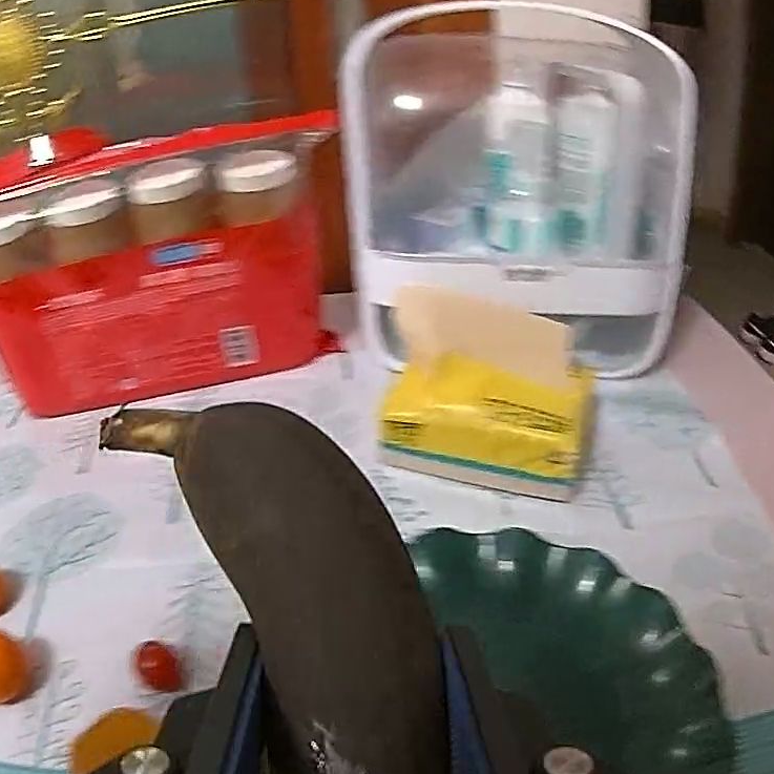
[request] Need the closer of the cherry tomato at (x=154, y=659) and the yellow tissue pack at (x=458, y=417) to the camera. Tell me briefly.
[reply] The cherry tomato sits closer.
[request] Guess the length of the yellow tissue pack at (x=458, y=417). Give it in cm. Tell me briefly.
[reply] About 13.5 cm, I think.
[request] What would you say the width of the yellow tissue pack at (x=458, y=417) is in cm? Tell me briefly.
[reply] The yellow tissue pack at (x=458, y=417): about 7.9 cm.
